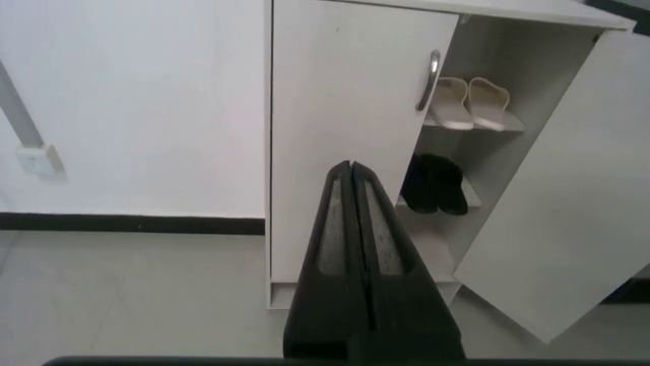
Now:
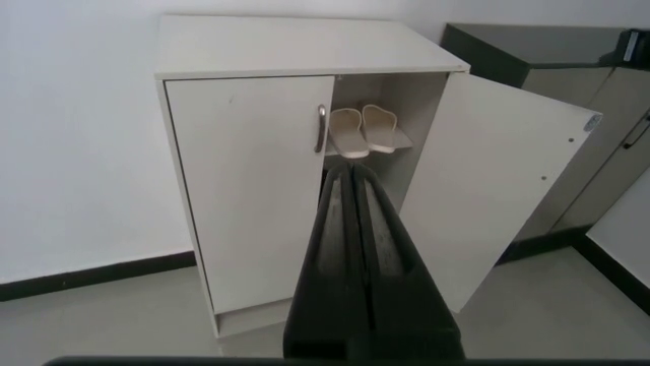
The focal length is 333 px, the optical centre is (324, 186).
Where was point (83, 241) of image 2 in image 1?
[162, 188]
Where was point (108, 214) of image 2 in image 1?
[188, 164]
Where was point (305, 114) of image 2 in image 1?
[415, 60]
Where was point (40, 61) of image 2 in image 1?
out of view
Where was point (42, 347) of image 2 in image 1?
[112, 280]
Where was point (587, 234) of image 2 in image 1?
out of view
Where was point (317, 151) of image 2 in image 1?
[419, 110]
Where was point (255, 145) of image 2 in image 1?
[353, 90]
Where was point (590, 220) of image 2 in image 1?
out of view
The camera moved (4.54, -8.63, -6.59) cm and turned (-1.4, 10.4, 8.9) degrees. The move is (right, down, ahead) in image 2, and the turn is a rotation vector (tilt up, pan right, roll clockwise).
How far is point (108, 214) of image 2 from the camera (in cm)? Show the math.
Match in image 1: (188, 164)
Lens distortion: small
Without the rotation = (188, 164) rotated by (1.4, -10.4, -8.9) degrees = (108, 182)
Disparity in y = 182 - 214 = -32 px
Pixels from centre = 182 - 186 = -4 px
Depth = (focal length * move down - pixels from centre * move ahead) / disparity = (333 * (-8.63) - (-4) * (-6.59)) / (-32) = (-2873.79 - 26.36) / (-32) = -2900.15 / (-32) = 90.6 cm
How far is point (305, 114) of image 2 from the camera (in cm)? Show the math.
Match in image 1: (415, 60)
Lens distortion: small
Without the rotation = (415, 60) rotated by (1.4, -10.4, -8.9) degrees = (333, 46)
Disparity in y = 46 - 114 = -68 px
Pixels from centre = 46 - 186 = -140 px
Depth = (focal length * move down - pixels from centre * move ahead) / disparity = (333 * (-8.63) - (-140) * (-6.59)) / (-68) = (-2873.79 - 922.6) / (-68) = -3796.39 / (-68) = 55.8 cm
